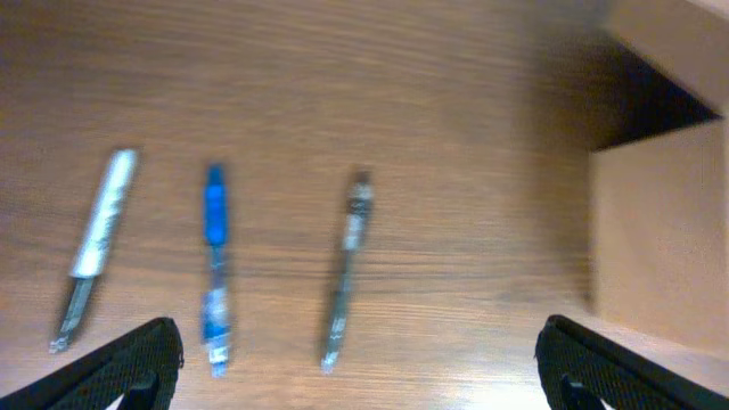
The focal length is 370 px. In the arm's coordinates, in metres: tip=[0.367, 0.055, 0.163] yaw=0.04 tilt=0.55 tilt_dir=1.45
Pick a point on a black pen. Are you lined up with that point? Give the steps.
Black pen: at (360, 194)
Going straight down, the gripper lands at: (340, 273)
Error right in the picture: about 0.014 m
Error up in the picture: about 0.056 m
Picture right, in the arm's axes = (cos(yaw), sin(yaw)) = (cos(0.04), sin(0.04)) = (0.999, 0.040)
Picture up, in the arm's axes = (-sin(yaw), cos(yaw)) = (-0.040, 0.999)
Move = error right * picture right + error up * picture up = 0.014 * (0.999, 0.040) + 0.056 * (-0.040, 0.999) = (0.012, 0.057) m
New position = tip + move = (0.367, 0.055) + (0.012, 0.057) = (0.379, 0.112) m
Distance to move = sqrt(0.012^2 + 0.057^2) = 0.058 m
Lined up (within 0.02 m)? 0.058 >= 0.02, so no
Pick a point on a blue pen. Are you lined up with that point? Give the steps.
Blue pen: at (216, 325)
Going straight down, the gripper lands at: (340, 273)
Error right in the picture: about -0.083 m
Error up in the picture: about -0.035 m
Picture right, in the arm's axes = (cos(yaw), sin(yaw)) = (cos(0.04), sin(0.04)) = (0.999, 0.040)
Picture up, in the arm's axes = (-sin(yaw), cos(yaw)) = (-0.040, 0.999)
Move = error right * picture right + error up * picture up = -0.083 * (0.999, 0.040) + (-0.035) * (-0.040, 0.999) = (-0.082, -0.038) m
New position = tip + move = (0.367, 0.055) + (-0.082, -0.038) = (0.285, 0.017) m
Distance to move = sqrt((-0.082)^2 + (-0.038)^2) = 0.090 m
Lined up (within 0.02 m)? 0.090 >= 0.02, so no
